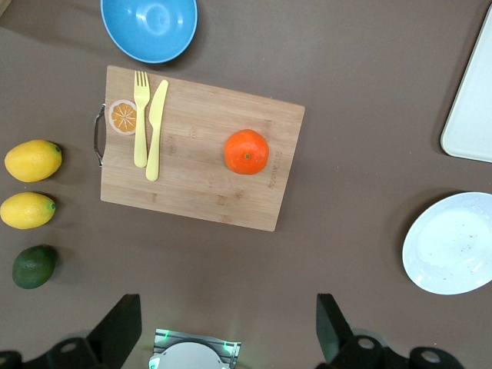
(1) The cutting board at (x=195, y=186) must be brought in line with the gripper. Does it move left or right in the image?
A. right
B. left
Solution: A.
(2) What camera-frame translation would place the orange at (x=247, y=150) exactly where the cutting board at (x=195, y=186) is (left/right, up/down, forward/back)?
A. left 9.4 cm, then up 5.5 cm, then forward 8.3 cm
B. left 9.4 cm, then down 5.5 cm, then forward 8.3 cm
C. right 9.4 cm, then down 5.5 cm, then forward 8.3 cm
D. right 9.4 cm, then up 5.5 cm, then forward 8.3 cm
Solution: B.
